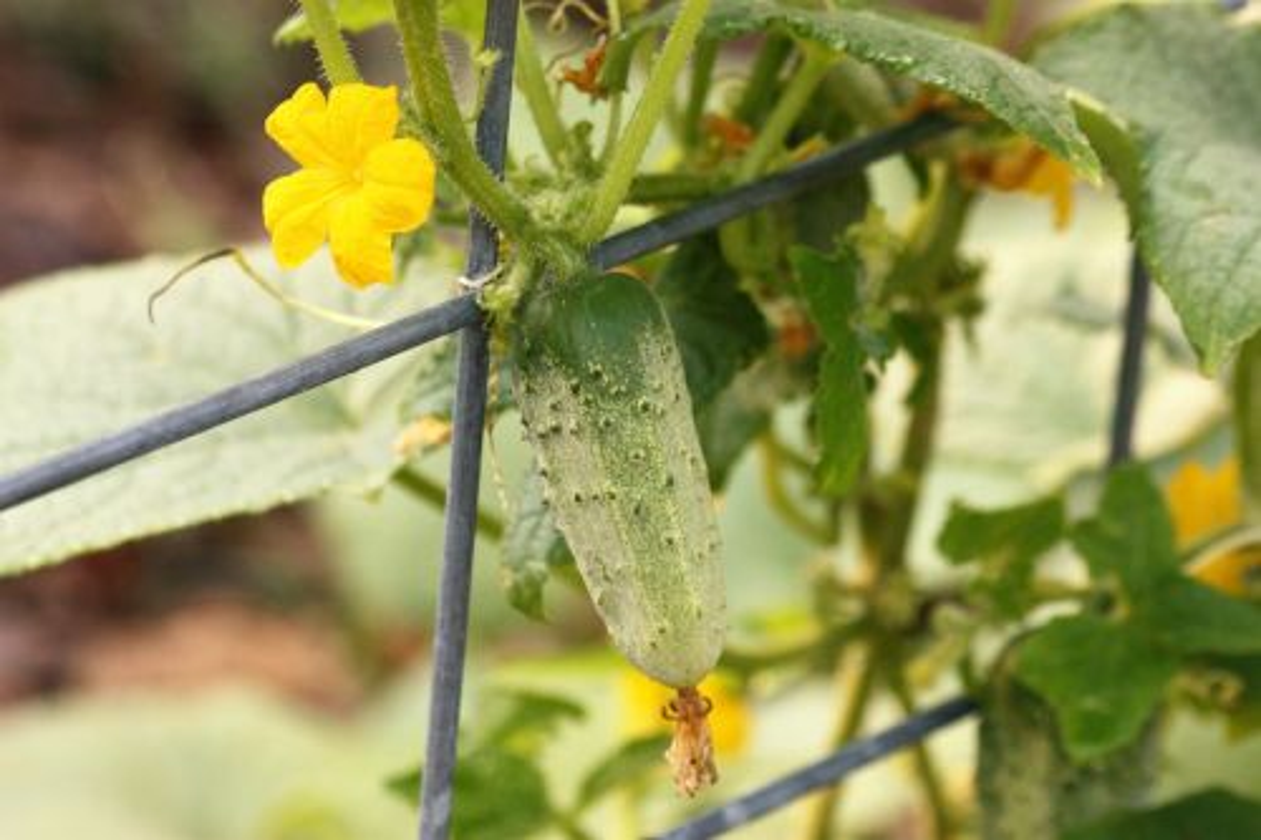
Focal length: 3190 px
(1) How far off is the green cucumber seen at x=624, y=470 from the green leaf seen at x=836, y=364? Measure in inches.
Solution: The Euclidean distance from the green leaf seen at x=836, y=364 to the green cucumber seen at x=624, y=470 measures 3.2 inches.
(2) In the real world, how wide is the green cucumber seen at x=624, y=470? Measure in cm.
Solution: The green cucumber seen at x=624, y=470 is roughly 3.2 centimetres across.
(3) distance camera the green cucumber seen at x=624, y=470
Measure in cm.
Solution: The green cucumber seen at x=624, y=470 lies at roughly 63.9 centimetres from the camera.
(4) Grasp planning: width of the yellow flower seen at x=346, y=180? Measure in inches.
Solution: Width-wise, the yellow flower seen at x=346, y=180 comes in at 1.3 inches.
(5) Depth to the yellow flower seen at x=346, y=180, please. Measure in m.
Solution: In camera coordinates, the yellow flower seen at x=346, y=180 has a depth of 0.629 metres.
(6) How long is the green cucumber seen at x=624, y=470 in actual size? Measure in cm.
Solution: The length of the green cucumber seen at x=624, y=470 is about 8.5 centimetres.
